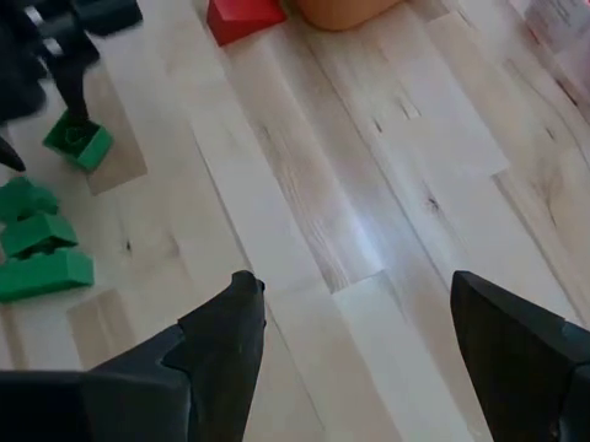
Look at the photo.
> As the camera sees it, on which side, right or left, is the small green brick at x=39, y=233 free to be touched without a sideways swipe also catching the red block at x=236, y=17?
Left
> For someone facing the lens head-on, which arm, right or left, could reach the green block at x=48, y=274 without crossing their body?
Right
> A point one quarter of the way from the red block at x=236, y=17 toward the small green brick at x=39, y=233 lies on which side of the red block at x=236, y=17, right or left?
Left
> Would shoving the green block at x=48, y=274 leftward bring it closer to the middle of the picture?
No
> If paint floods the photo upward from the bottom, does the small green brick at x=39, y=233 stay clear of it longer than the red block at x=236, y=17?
No
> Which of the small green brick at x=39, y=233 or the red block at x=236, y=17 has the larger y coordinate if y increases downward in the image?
The small green brick
